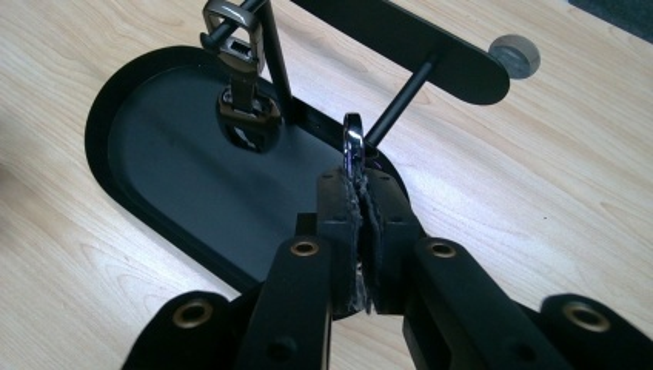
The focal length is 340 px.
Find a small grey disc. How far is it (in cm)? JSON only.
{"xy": [515, 54], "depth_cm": 32.4}
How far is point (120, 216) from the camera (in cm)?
29.5
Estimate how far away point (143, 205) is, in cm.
29.4
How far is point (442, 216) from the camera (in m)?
0.290
